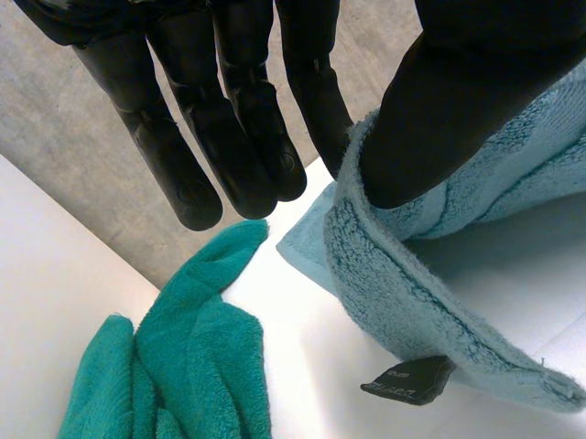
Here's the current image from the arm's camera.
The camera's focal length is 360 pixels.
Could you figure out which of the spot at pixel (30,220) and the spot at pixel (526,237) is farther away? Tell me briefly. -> Farther: the spot at pixel (30,220)
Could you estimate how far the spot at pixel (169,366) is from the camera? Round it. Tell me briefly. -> Around 35 cm.
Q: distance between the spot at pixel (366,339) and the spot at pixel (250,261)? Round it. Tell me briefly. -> Roughly 26 cm.
